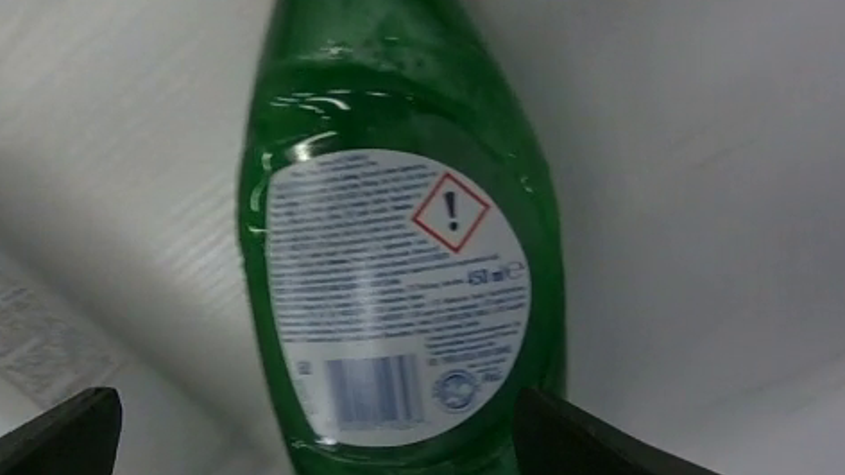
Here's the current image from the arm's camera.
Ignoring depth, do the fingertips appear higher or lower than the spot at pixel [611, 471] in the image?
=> higher
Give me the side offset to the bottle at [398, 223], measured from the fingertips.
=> 23 mm right
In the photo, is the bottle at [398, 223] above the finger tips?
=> yes
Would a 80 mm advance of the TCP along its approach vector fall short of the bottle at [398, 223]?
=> no
